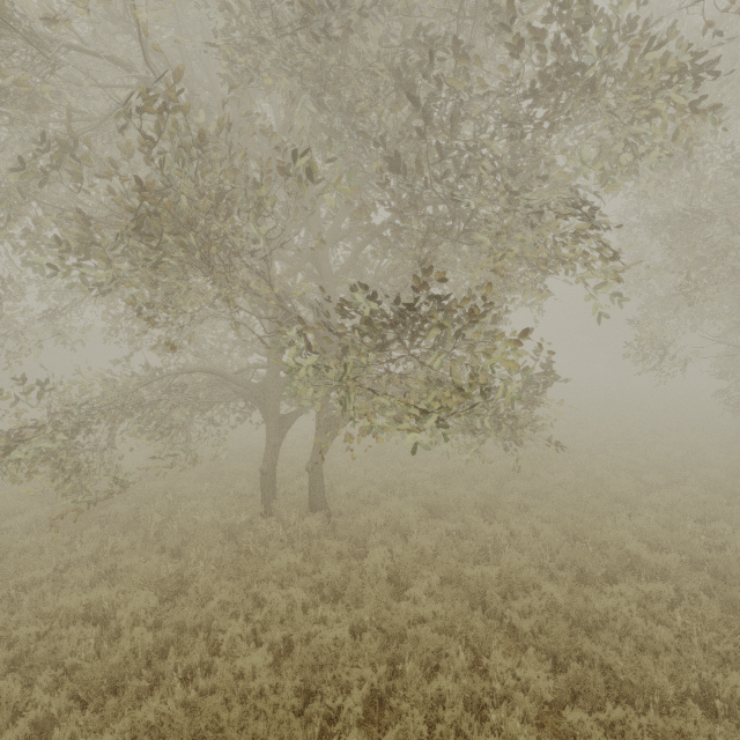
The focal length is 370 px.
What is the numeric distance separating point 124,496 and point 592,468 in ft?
49.3

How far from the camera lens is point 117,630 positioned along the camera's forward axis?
246 inches

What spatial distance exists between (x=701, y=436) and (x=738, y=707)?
15570 mm

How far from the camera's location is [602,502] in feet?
33.6

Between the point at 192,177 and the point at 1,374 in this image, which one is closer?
the point at 192,177

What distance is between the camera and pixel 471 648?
19.4 ft

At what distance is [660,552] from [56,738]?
11055mm

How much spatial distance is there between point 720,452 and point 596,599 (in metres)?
13.4

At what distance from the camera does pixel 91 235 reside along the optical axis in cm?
542

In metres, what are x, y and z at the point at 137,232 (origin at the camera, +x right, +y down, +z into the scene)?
(-3.43, -2.02, 5.45)

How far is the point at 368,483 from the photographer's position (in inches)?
467

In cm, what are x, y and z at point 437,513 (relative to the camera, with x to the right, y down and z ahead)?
(185, 394, 1012)

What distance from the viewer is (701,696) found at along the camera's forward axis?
504 cm

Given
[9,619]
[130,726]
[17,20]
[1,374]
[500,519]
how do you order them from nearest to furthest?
[130,726]
[17,20]
[9,619]
[500,519]
[1,374]

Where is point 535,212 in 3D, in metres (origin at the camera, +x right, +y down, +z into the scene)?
(2.34, -2.23, 5.23)

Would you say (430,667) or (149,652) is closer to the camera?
(430,667)

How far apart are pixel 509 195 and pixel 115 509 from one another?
1148 centimetres

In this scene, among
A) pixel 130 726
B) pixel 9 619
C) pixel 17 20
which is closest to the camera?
pixel 130 726

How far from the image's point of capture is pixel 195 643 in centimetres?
558

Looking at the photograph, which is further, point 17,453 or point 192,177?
point 17,453

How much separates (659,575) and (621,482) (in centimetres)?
443

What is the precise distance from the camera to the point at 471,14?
6258 mm

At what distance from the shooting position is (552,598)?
655cm
